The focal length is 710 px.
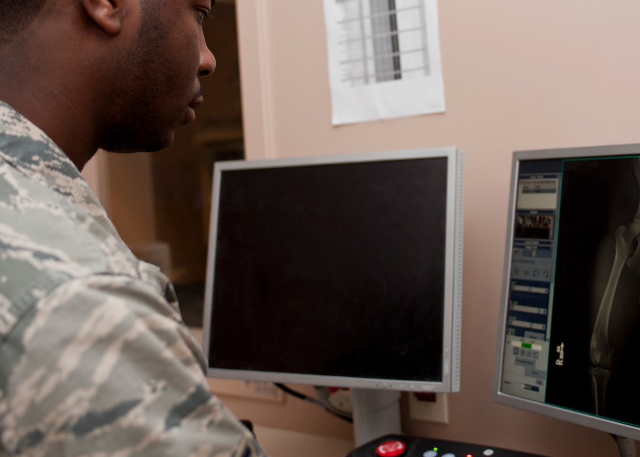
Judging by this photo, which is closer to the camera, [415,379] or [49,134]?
[49,134]

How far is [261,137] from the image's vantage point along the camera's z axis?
144cm

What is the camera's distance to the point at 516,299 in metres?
1.03

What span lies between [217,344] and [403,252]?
1.20ft

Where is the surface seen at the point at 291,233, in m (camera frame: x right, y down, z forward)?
(-0.05, 0.01, 1.17)

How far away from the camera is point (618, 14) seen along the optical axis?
1054 millimetres

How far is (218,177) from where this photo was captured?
1.26 m

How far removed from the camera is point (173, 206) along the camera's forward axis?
232 centimetres

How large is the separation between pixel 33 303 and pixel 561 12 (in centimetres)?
94

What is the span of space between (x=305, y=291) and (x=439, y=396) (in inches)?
12.8

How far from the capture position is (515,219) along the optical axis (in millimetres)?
1035

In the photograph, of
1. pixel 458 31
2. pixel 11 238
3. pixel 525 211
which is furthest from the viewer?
pixel 458 31

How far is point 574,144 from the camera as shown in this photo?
3.63ft

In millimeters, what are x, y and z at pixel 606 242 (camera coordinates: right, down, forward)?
(372, 18, 917)

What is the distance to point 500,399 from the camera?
1.03 metres

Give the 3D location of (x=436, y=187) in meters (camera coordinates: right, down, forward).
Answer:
(0.17, -0.06, 1.06)

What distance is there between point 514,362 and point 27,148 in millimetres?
721

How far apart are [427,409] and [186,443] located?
2.88 feet

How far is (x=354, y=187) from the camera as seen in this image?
1.13 metres

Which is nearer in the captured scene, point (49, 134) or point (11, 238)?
point (11, 238)

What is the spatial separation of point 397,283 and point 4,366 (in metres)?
0.69

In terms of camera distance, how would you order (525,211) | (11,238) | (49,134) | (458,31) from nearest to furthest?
(11,238) < (49,134) < (525,211) < (458,31)

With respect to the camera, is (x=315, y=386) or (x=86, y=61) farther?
(x=315, y=386)
